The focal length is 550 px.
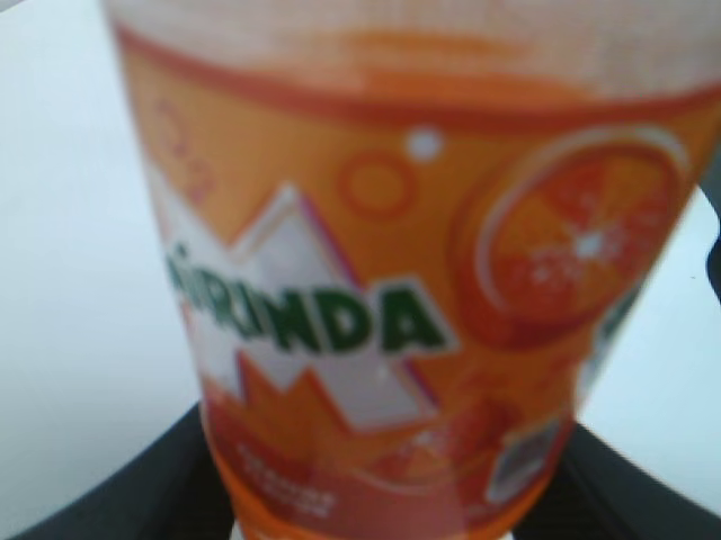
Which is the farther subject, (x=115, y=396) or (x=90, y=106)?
(x=90, y=106)

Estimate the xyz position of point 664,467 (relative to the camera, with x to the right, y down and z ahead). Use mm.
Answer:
(108, 77, 199)

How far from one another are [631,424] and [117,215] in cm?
25.7

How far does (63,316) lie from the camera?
24.0 cm

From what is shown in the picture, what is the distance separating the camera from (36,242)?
27.4 centimetres

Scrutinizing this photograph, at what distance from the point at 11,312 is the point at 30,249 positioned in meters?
0.04

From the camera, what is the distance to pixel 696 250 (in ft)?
0.91

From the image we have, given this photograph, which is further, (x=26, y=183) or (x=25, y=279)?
(x=26, y=183)

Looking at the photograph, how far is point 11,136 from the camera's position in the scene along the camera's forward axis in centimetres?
33.7

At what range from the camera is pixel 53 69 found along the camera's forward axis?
0.36 meters

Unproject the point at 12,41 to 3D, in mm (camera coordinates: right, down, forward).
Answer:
(-221, -134, 356)

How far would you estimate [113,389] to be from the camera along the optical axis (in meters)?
0.21

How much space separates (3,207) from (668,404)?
32.5 centimetres

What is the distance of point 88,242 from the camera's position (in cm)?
27.5

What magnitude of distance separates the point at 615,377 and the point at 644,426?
0.86 inches

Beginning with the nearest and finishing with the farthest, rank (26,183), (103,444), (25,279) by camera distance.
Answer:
(103,444) < (25,279) < (26,183)

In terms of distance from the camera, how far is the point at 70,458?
0.19m

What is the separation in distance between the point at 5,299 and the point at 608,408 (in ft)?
0.84

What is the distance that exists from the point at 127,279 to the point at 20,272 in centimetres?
4.9

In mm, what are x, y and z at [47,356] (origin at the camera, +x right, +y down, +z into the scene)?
(-126, 42, 225)

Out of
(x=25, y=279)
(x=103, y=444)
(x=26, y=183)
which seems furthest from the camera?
(x=26, y=183)

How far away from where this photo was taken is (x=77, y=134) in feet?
1.13

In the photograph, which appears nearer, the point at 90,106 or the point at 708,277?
the point at 708,277
